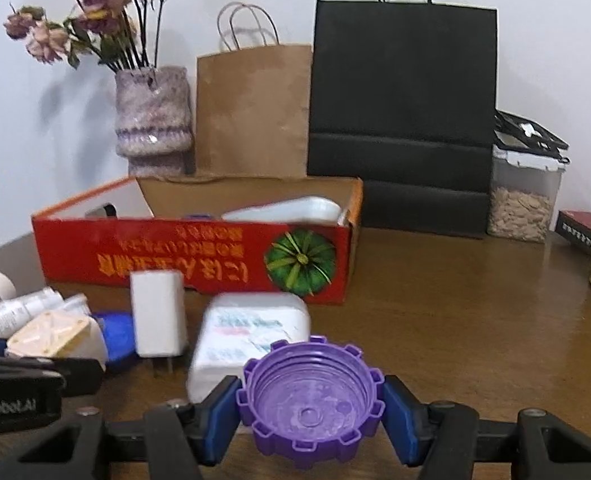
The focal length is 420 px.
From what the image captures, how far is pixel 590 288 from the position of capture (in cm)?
38.5

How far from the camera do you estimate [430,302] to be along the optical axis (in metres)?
0.358

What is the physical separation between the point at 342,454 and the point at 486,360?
0.647 ft

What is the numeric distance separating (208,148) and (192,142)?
2.06 inches

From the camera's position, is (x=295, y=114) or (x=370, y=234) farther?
(x=295, y=114)

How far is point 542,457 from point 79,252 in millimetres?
411

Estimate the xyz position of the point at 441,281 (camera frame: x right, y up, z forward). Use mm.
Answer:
(147, -40, 402)

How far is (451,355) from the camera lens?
278mm

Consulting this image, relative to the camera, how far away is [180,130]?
2.167 ft

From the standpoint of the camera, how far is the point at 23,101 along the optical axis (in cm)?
82.9

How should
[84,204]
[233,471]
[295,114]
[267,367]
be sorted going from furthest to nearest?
[295,114] > [84,204] > [233,471] > [267,367]

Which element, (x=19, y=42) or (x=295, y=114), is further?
(x=19, y=42)

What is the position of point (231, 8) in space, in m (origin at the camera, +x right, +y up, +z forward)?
(-0.115, 0.411, 0.654)

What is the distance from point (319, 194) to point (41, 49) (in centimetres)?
49.9

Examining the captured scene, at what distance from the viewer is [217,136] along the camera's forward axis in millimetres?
668

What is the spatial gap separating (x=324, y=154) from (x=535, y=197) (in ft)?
1.007

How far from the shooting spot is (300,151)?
62.3 cm

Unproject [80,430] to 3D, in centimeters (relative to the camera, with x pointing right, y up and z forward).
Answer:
(-4.7, -3.9, 7.5)

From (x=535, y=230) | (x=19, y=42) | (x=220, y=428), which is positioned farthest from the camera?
(x=19, y=42)

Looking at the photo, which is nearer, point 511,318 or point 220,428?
point 220,428

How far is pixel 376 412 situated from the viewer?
12.4cm

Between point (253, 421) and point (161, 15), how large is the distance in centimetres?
78.5

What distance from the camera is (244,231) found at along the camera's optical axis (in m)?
0.340
